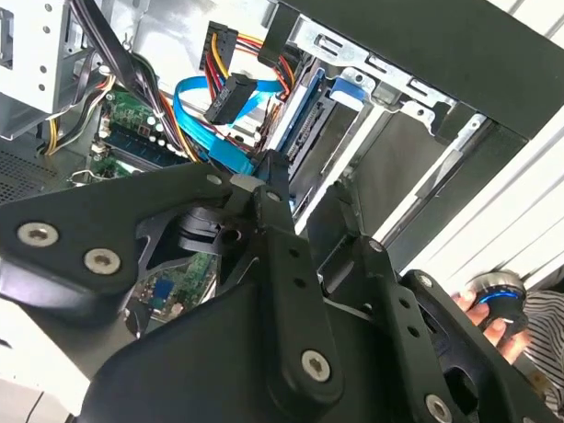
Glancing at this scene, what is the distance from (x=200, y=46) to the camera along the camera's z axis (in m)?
0.324

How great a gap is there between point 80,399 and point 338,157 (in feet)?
0.569

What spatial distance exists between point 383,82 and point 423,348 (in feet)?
0.442

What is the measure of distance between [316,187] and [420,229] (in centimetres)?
6.4

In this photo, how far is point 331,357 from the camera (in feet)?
0.228

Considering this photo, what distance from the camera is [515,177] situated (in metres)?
0.381

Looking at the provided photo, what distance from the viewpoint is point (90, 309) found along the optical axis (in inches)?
2.58

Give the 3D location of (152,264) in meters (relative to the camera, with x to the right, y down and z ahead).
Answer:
(-0.035, 0.014, 0.099)

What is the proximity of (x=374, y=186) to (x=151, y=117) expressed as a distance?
8.55 inches

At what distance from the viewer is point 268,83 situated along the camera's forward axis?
232 mm

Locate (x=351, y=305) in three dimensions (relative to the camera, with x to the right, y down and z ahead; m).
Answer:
(0.021, 0.029, 0.111)

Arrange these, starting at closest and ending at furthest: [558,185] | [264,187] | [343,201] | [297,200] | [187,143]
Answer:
1. [264,187]
2. [343,201]
3. [297,200]
4. [187,143]
5. [558,185]

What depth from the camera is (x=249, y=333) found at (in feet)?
0.246

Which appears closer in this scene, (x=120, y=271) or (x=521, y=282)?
(x=120, y=271)

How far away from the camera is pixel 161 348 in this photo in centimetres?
6.4

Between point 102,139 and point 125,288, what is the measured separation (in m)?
0.316

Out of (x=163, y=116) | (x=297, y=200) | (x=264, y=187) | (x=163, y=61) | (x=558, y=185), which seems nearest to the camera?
(x=264, y=187)

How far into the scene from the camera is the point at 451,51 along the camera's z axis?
15.1 cm

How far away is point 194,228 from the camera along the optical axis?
0.353 feet

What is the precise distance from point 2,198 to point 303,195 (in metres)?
0.268

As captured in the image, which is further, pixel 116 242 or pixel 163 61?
pixel 163 61

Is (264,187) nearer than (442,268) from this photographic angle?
Yes

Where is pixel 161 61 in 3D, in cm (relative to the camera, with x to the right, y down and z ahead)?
(-11.2, -14.0, 33.5)
